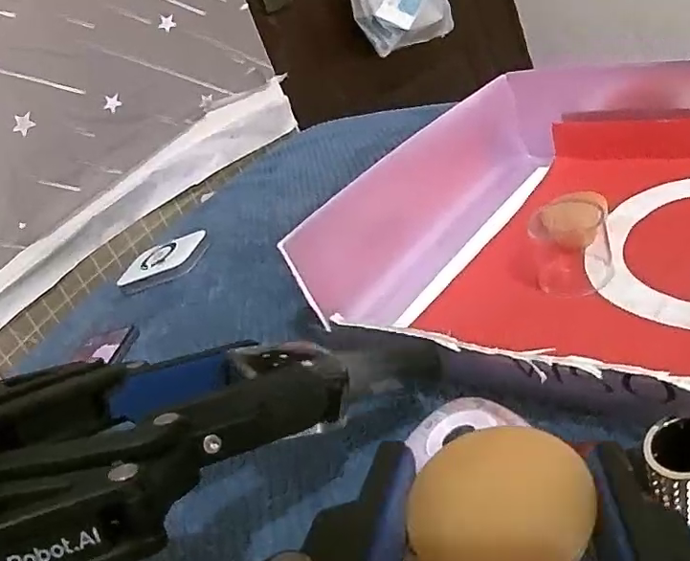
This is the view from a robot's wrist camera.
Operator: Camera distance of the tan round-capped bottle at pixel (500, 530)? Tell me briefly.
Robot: Somewhere near 9.5 cm.
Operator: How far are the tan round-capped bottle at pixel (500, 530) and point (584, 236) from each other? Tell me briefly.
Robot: 20.7 cm or so.
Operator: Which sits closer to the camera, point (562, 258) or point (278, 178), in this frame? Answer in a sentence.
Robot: The nearer one is point (562, 258).
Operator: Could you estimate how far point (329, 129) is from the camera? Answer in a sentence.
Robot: It's roughly 71.4 cm from the lens.
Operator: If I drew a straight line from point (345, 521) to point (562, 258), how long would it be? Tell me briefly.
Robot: Estimated: 21.6 cm.
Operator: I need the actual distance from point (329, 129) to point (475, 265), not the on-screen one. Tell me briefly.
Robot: Around 44.0 cm.
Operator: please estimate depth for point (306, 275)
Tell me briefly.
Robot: 29.4 cm from the camera.
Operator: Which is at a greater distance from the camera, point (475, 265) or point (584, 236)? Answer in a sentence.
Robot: Point (475, 265) is the farther one.
